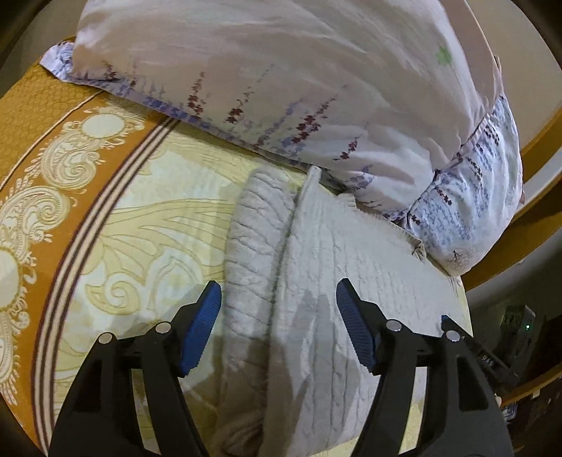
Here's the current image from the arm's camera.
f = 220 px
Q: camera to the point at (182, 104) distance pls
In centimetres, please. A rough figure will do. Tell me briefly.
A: Close to 15 cm.
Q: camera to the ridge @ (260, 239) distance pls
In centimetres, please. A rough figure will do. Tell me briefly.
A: Close to 13 cm.
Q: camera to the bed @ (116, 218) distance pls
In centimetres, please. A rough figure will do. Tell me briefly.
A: Close to 10 cm.
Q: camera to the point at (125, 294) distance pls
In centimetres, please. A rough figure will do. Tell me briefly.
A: Close to 9 cm.
